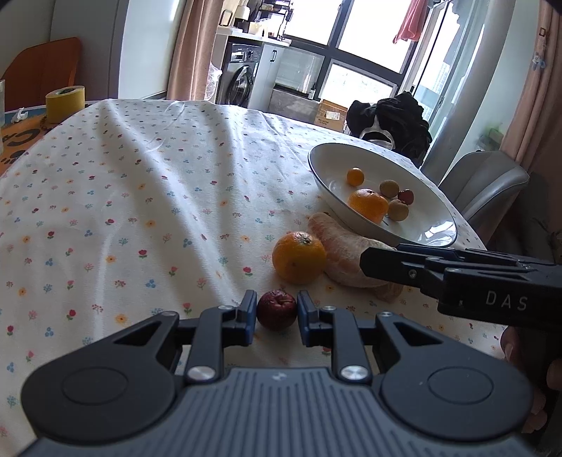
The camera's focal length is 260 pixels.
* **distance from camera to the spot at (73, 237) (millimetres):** 162
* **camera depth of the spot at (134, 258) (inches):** 6.7
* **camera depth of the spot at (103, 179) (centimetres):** 22.1
